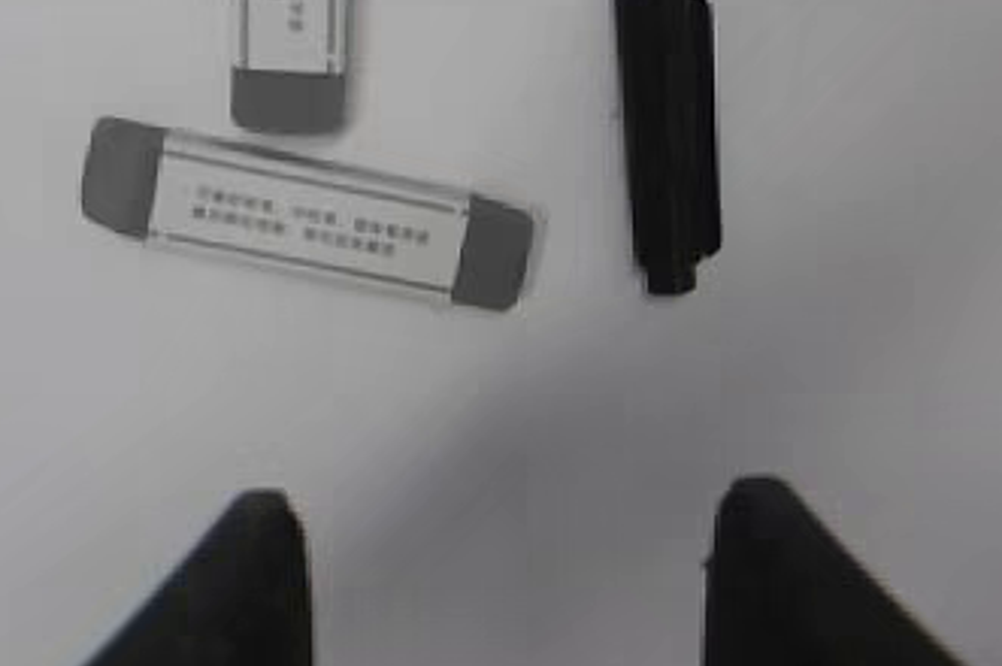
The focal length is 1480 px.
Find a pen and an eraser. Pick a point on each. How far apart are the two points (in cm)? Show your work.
Pen: at (664, 25), depth ≈ 21.1 cm
Eraser: at (158, 186), depth ≈ 20.9 cm
Difference in the image plane ≈ 7.5 cm
Depth difference = 21.1 - 20.9 = 0.2 cm
Total distance = √(difference in the image plane² + depth difference²) = √(7.5² + 0.2²) = 7.5 cm
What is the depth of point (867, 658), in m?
0.090
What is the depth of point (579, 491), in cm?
23.5
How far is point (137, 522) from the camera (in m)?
0.230
